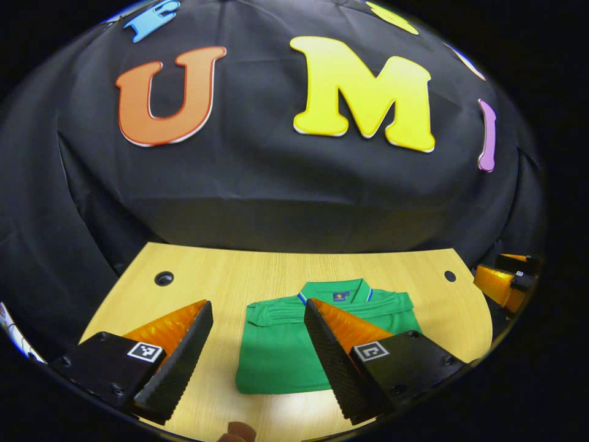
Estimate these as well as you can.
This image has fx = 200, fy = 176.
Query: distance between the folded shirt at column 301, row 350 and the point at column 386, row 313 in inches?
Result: About 8.2 inches
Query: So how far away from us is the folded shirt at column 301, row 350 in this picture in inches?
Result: About 11.1 inches
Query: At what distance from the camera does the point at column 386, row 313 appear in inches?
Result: About 14.1 inches
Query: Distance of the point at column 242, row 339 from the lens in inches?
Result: About 11.7 inches
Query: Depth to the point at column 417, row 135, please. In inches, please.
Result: About 13.7 inches
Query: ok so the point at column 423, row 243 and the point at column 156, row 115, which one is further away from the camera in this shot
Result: The point at column 423, row 243
